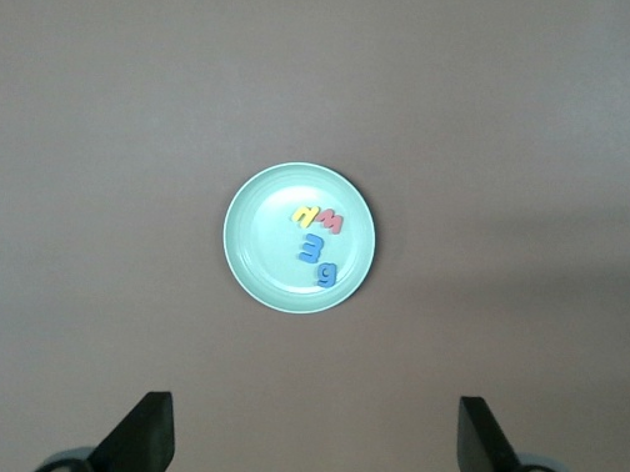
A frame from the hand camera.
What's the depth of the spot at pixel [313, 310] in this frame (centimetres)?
Along the camera's viewing axis, the spot at pixel [313, 310] is 64.3 cm out.

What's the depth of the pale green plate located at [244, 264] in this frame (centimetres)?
Along the camera's viewing axis, the pale green plate located at [244, 264] is 65.7 cm out.

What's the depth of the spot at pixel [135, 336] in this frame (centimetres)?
Along the camera's viewing axis, the spot at pixel [135, 336] is 71.0 cm out.

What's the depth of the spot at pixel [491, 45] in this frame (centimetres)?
Along the camera's viewing axis, the spot at pixel [491, 45] is 59.2 cm out.

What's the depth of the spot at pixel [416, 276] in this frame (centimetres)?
Along the camera's viewing axis, the spot at pixel [416, 276] is 64.3 cm out.

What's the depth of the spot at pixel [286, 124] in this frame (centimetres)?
Along the camera's viewing axis, the spot at pixel [286, 124] is 63.9 cm out.

